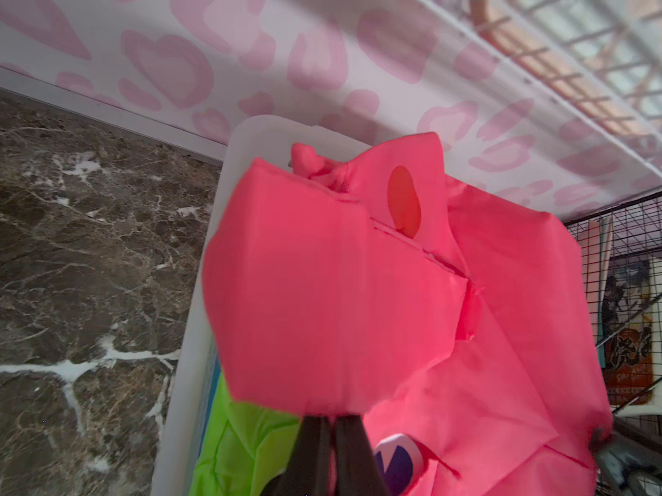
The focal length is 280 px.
Input: Depth check: is the spot at <87, 435> in front of the spot at <642, 270> from the camera's point of view?
Output: yes
Input: I need to know: is the spot at <116, 164> nearer the camera than the spot at <39, 241> is?
Output: no
Input: Where along the depth axis is the spot at <550, 268>, counting from the camera in metres?
Output: about 0.149 m
Input: distance from the spot at <493, 313> to the spot at <39, 241> in metres?
Output: about 0.332 m
Input: Would the spot at <493, 313> be farther from the viewpoint than the spot at <605, 325>?
Output: no
